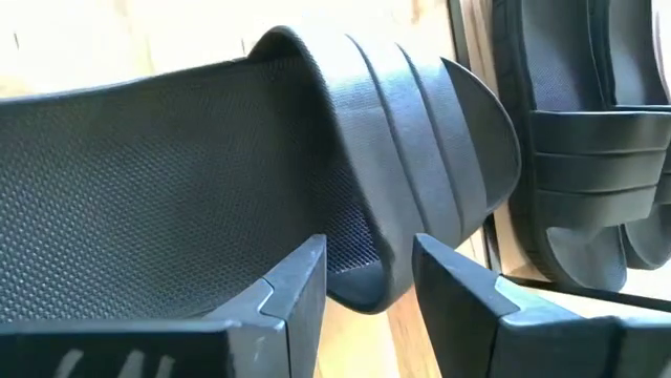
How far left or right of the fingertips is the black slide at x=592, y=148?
5.7 inches to the right

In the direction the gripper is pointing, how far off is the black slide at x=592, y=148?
4.3 inches

